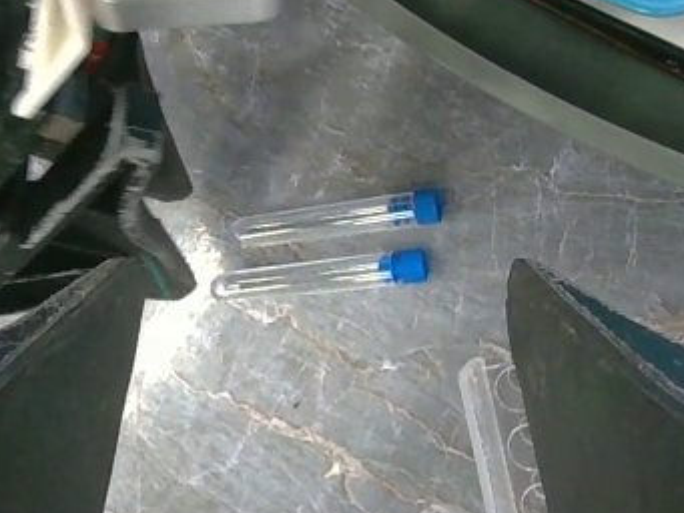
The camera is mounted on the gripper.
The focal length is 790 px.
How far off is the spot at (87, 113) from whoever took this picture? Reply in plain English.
The depth of the spot at (87, 113) is 19.1 cm.
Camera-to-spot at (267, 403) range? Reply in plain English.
As far as I can tell, the spot at (267, 403) is 32.1 cm from the camera.
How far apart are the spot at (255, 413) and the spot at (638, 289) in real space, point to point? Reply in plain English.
The distance of the spot at (255, 413) from the spot at (638, 289) is about 15.5 cm.
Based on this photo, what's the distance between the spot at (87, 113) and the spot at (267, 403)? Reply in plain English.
The distance separating the spot at (87, 113) and the spot at (267, 403) is roughly 16.4 cm.
